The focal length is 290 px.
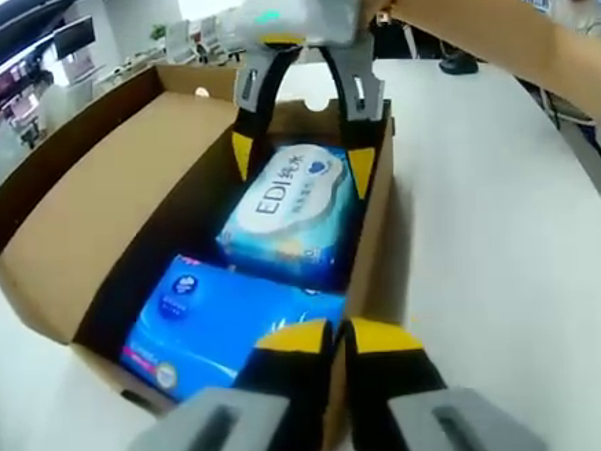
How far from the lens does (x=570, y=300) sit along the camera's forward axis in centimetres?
15.8

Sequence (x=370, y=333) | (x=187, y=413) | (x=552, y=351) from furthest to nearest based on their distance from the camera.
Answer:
(x=552, y=351) > (x=370, y=333) > (x=187, y=413)

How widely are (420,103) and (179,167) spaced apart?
38.8 centimetres

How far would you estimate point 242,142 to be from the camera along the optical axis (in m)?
0.235

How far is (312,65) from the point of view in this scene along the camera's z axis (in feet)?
2.176

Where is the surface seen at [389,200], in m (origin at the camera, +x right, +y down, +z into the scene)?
(0.093, -0.026, 0.289)

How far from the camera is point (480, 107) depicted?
38.0 cm

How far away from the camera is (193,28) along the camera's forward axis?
3.105 m

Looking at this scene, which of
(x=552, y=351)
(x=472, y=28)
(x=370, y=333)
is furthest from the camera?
(x=472, y=28)

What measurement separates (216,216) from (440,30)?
27.3 cm

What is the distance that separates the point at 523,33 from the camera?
0.532 feet

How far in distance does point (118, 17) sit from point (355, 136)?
5888 millimetres

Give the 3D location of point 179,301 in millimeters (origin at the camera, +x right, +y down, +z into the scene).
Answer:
(-80, 51, 174)

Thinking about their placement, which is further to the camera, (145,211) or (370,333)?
(145,211)

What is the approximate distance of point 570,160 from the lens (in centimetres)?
25.6

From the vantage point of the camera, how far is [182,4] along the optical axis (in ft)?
11.284

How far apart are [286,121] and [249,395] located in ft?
0.893

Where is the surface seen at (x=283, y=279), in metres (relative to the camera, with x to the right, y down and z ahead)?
(-0.012, 0.039, 0.207)

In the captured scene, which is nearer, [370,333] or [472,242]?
[370,333]

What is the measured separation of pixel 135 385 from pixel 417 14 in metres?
0.350

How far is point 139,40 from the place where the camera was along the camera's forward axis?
12.536 feet

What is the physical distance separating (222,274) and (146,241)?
64 mm

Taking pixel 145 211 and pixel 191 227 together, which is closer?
pixel 145 211
